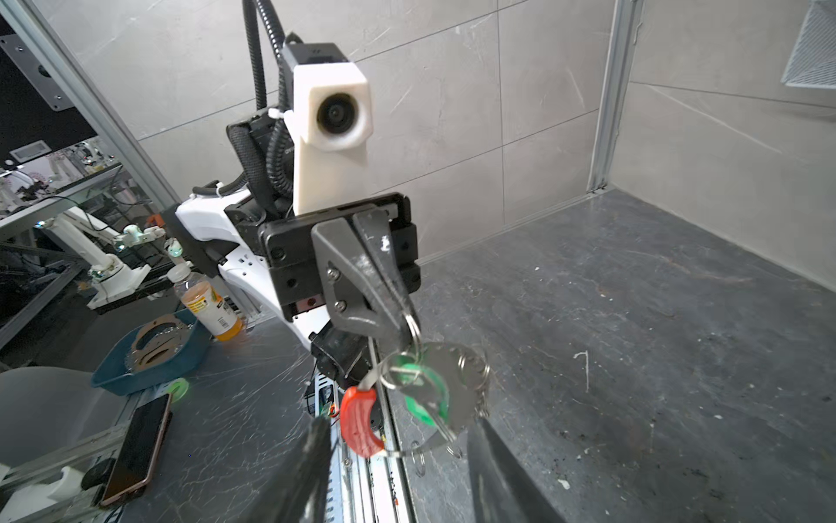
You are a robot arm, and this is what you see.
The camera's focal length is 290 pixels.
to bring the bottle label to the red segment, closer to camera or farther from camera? Closer
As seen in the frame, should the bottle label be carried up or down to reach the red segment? Down
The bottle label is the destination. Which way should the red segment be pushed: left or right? Left
